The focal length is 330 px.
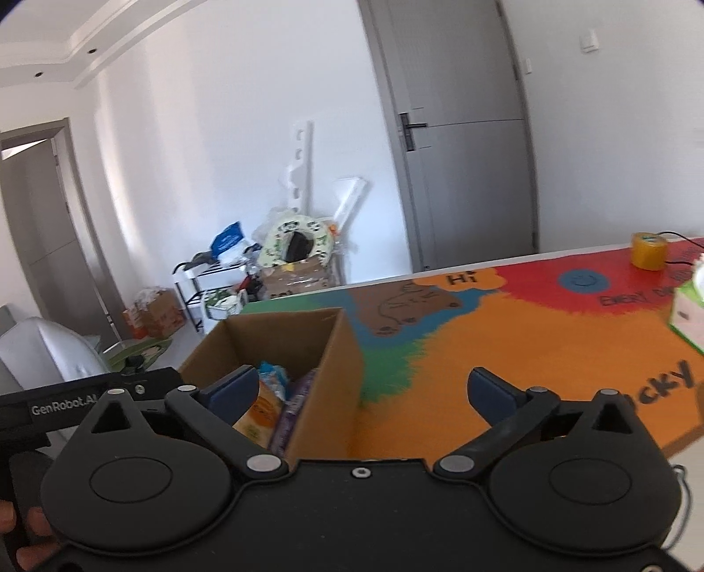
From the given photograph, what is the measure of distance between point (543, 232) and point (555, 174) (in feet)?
1.424

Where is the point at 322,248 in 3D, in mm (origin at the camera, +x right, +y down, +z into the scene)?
(-206, -226, 1730)

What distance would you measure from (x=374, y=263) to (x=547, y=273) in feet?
5.193

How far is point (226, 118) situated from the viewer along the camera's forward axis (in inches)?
68.00

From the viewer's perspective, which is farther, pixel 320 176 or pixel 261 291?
pixel 261 291

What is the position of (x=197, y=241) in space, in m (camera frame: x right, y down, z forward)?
(-1.166, -0.350, 2.117)

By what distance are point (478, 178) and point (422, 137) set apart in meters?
0.411

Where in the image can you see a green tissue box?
(688, 312)

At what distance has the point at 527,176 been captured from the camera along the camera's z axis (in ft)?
5.698

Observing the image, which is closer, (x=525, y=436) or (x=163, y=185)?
(x=525, y=436)

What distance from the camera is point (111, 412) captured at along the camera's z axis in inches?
2.61

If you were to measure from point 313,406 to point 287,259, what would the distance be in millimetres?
1622

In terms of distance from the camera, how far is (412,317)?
1.598ft

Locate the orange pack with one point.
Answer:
[259,413]

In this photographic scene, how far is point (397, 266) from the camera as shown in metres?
2.064

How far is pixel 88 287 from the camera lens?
205.1 cm

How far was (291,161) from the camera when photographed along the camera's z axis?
5.978 feet

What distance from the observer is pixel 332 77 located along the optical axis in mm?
1593

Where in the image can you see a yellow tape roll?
(649, 251)

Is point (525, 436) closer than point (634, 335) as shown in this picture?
Yes
